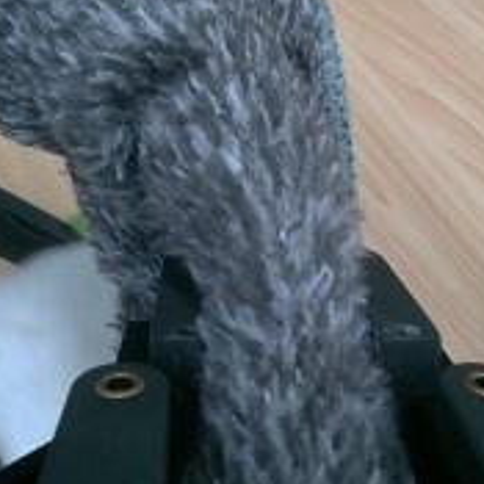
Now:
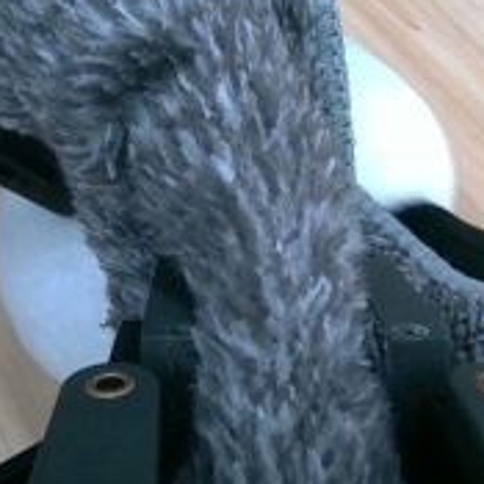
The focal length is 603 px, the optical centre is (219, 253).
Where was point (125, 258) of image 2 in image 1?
moved
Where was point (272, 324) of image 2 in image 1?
moved
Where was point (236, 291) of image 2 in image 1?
moved
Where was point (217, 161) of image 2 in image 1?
moved
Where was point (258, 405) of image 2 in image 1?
moved
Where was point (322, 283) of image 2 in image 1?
moved
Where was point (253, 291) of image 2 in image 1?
moved
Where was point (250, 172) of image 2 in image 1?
moved
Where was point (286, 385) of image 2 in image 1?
moved
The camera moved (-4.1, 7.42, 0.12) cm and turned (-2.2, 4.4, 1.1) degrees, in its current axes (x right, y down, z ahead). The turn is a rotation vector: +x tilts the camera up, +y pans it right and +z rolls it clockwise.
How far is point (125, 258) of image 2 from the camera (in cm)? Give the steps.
Match in image 1: it moved, so can't triangulate
Depth by eye ≈ 9.7 cm
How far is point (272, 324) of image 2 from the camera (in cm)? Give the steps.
Match in image 1: it moved, so can't triangulate
Depth by eye ≈ 7.3 cm
